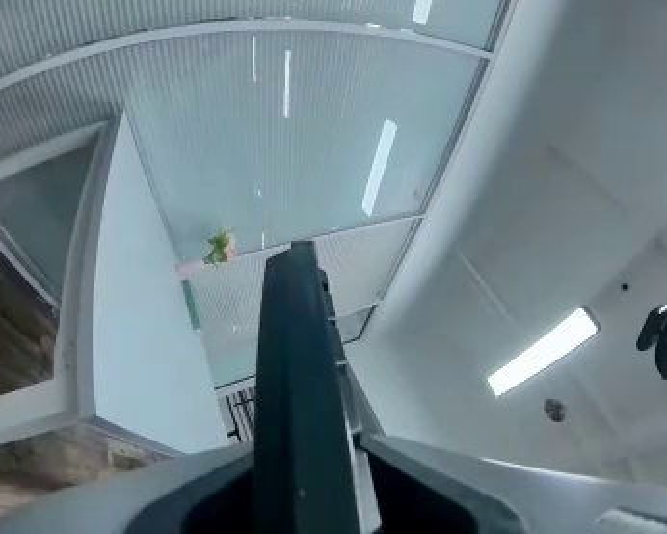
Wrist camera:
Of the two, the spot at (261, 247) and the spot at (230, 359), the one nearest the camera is the spot at (261, 247).
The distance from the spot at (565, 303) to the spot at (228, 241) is 2.5 metres.
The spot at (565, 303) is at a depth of 2.0 metres.
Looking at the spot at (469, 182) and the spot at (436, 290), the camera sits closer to the spot at (469, 182).
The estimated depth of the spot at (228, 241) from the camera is 1.3 metres.
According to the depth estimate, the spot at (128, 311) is 0.5 metres from the camera.
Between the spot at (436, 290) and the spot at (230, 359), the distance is 2.3 metres.
